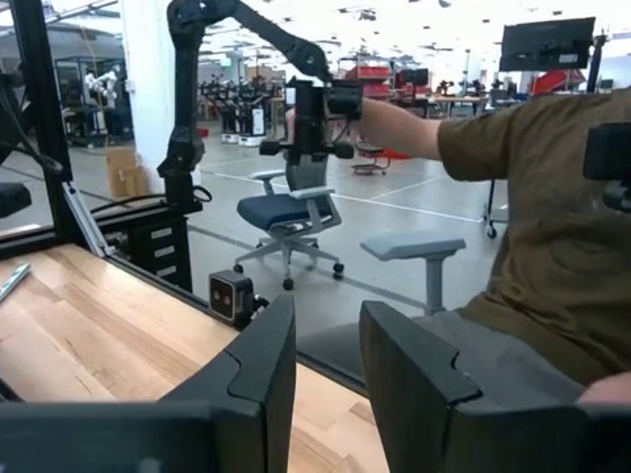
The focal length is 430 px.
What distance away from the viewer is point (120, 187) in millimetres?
3385

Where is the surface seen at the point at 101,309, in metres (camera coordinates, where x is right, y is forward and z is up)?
(-0.255, 0.490, -0.087)

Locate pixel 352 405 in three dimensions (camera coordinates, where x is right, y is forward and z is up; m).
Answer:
(0.031, 0.353, -0.140)

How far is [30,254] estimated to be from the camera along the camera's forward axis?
2.135ft

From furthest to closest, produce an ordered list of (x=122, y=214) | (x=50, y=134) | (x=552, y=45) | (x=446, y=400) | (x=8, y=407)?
(x=552, y=45)
(x=122, y=214)
(x=50, y=134)
(x=446, y=400)
(x=8, y=407)

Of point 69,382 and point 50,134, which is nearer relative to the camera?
point 69,382

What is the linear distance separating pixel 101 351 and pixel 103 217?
440mm

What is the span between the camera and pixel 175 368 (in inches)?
15.33

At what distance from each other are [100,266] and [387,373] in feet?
2.027

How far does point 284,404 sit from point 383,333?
0.024 m

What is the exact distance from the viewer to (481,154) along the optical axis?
701 millimetres

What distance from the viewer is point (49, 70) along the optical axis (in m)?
0.628

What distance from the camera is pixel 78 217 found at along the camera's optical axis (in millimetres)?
677

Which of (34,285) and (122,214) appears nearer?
(34,285)

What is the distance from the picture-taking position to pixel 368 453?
0.306m

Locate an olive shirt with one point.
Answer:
[576, 225]

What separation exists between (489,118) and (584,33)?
2.524 metres

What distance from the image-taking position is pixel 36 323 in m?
0.457
